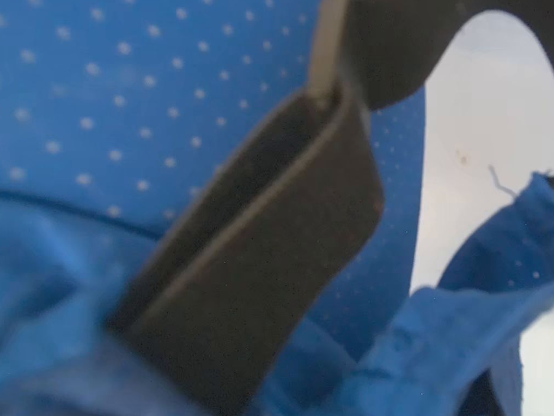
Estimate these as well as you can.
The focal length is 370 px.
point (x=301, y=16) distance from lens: 7 cm.
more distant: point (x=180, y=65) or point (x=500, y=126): Point (x=500, y=126).
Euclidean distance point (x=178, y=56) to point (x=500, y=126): 19 cm.
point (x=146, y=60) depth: 6 cm.
